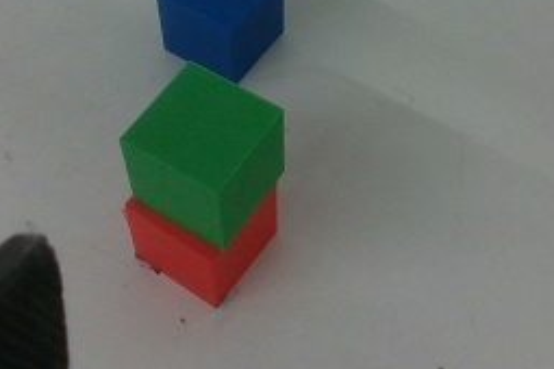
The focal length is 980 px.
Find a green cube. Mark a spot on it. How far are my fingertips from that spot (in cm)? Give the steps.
Where the fingertips would meet: at (357, 319), depth ≈ 11.9 cm
Green cube: at (203, 144), depth ≈ 40.1 cm
Forward = object depth - fingertip depth = 40.1 - 11.9 = 28.2 cm
Right of the fingertips ≈ -4.5 cm
Down from the fingertips ≈ 0.5 cm
Total distance = sqrt(forward^2 + right^2 + down^2) = sqrt(28.2^2 + (-4.5)^2 + 0.5^2) = 28.6 cm
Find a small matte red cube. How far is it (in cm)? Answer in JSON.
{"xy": [207, 268], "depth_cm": 43.7}
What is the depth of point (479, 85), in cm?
55.7
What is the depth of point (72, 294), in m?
0.463
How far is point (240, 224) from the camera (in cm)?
42.9
